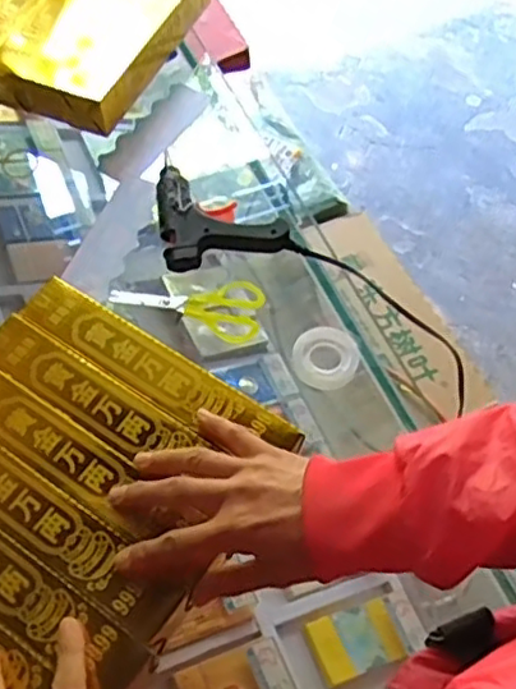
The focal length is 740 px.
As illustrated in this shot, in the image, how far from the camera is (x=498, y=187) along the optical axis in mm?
1738

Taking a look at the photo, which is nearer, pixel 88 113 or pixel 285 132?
pixel 88 113

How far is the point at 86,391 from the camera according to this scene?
524mm

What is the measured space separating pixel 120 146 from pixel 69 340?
0.778 ft

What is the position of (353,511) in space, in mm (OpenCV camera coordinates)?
(53, 94, 417)

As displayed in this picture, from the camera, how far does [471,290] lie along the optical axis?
1.595 meters

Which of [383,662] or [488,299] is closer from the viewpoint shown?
[383,662]

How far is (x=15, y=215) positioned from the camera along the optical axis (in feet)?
2.691

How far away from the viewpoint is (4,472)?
0.492 m

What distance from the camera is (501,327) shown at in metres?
1.547

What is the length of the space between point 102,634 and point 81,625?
1.5 cm

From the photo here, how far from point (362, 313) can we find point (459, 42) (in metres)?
1.347

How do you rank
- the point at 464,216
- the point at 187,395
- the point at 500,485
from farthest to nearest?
the point at 464,216
the point at 187,395
the point at 500,485

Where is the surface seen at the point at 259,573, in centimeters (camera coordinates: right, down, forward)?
(0.1, 13.8, 44.3)

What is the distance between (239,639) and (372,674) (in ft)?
0.396

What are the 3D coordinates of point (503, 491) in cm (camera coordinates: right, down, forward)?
(12.7, 7.6, 38.7)

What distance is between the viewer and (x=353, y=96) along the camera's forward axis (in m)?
1.851

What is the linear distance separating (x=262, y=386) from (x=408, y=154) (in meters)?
1.156

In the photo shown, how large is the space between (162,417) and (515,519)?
0.801 feet

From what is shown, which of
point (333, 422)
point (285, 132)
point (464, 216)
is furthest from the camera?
point (464, 216)

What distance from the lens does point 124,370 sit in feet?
1.758

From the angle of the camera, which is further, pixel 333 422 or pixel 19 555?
pixel 333 422

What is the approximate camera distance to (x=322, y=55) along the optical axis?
7.167ft
